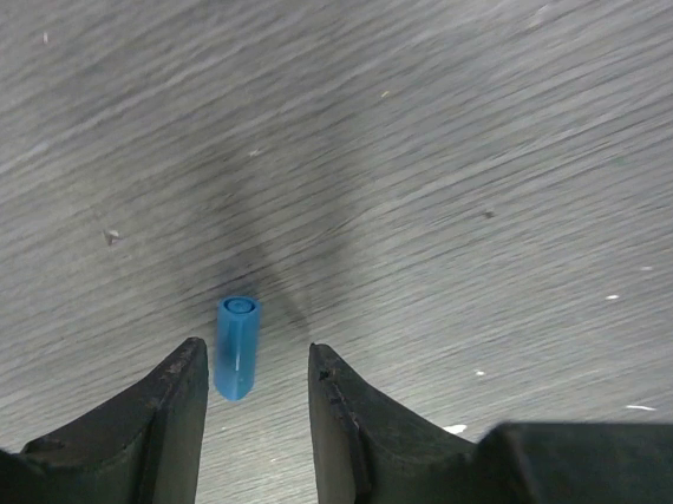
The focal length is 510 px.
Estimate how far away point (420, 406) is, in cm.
17.3
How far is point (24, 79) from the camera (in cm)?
12.0
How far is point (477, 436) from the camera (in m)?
0.180
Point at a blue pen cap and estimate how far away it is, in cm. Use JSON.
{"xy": [237, 318], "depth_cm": 14.5}
